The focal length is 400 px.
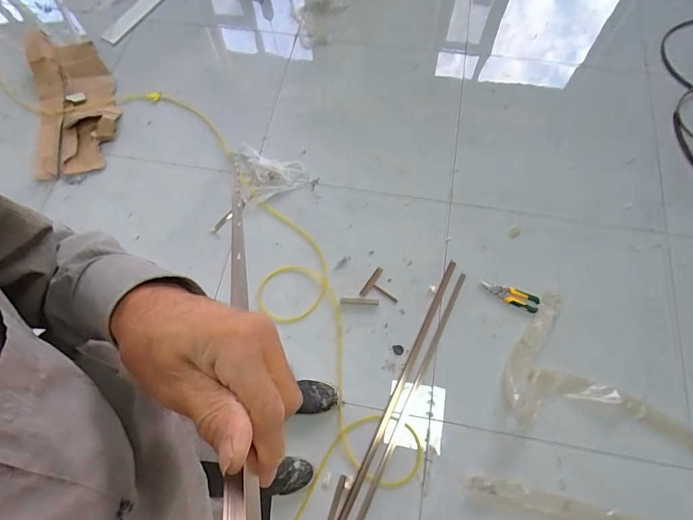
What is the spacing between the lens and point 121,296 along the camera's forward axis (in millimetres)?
267

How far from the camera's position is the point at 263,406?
22.0cm

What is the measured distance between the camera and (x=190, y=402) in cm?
21.8

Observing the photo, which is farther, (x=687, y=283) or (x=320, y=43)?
(x=320, y=43)

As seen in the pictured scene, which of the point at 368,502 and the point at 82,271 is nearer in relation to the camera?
the point at 82,271

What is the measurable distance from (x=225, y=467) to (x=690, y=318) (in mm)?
1675

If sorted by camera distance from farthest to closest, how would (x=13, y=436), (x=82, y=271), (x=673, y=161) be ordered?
(x=673, y=161) → (x=82, y=271) → (x=13, y=436)

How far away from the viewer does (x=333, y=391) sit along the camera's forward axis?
127.9cm

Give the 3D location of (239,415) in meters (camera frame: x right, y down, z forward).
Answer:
(-0.056, 0.081, 0.211)

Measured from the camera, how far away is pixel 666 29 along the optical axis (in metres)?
1.710

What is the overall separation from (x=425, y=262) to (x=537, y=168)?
60.0 centimetres

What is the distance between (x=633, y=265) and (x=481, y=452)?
0.828m

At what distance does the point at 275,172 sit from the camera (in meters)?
1.616

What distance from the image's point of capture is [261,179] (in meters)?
1.627

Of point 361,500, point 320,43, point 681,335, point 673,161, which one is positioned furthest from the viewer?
point 320,43

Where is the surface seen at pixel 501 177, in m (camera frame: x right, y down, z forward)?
(0.591, -0.315, 1.542)

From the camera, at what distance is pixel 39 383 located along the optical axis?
208 millimetres

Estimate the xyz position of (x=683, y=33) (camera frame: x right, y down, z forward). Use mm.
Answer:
(1462, -982, 1752)

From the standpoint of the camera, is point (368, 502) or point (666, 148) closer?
point (368, 502)

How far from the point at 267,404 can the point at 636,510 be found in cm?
142.1

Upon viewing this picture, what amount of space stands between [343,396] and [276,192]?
2.589 feet

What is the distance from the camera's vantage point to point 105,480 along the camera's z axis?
8.82 inches

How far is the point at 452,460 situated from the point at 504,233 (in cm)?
78.5
